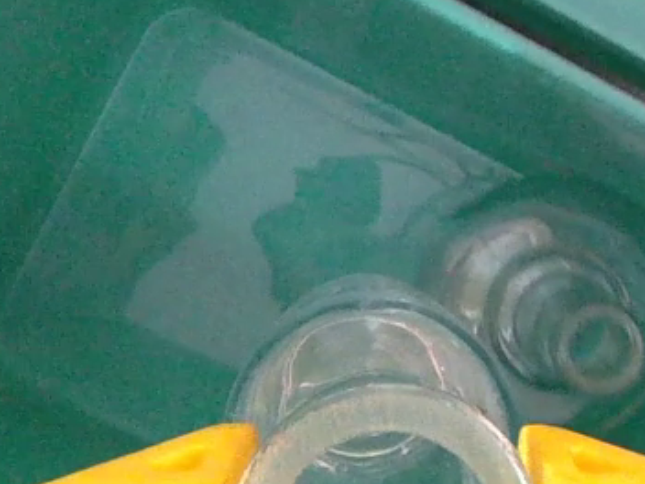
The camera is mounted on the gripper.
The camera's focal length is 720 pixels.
Prompt: Quick sanity check: the surface at (416, 479) more than 0.1 m out from the camera?
Options: No | Yes
Response: No

Prompt: Which sits further from the lens, the surface at (116, 81) or the surface at (374, 393)?
Options: the surface at (116, 81) | the surface at (374, 393)
Response: the surface at (116, 81)

Prompt: What depth does the camera see the surface at (614, 319) at?
Options: 0.28 m | 0.12 m | 0.18 m
Response: 0.18 m

Prompt: camera to the surface at (228, 360) distance pls
Options: 0.12 m | 0.26 m
Response: 0.26 m

Prompt: quick q: the surface at (66, 28) farther from cam than the surface at (380, 116)?
Options: Yes | No
Response: No

Prompt: Tell me the distance between the surface at (116, 81) and the surface at (374, 393).
Options: 0.11 m | 0.06 m | 0.36 m | 0.20 m
Response: 0.20 m

